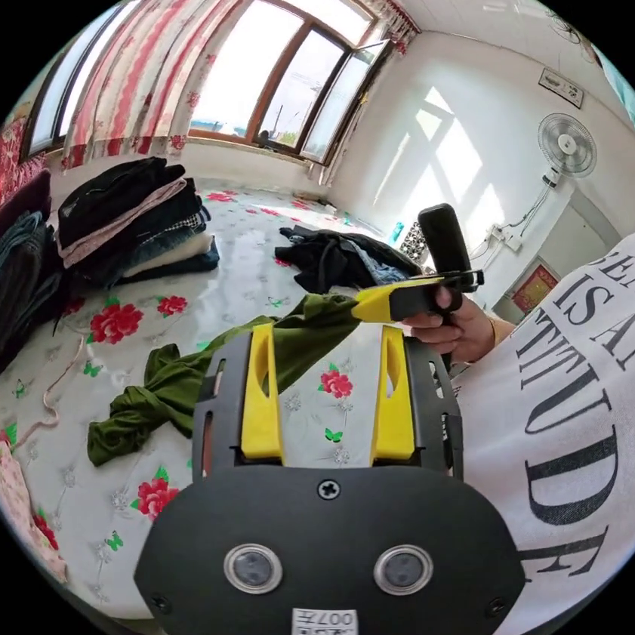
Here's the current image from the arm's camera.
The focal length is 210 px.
Euclidean distance the spot at (382, 235) to the spot at (180, 464) (meters) ... 2.55
the spot at (382, 235) depth (meters) ... 2.28
the spot at (456, 332) depth from viewpoint (meters) ... 0.19
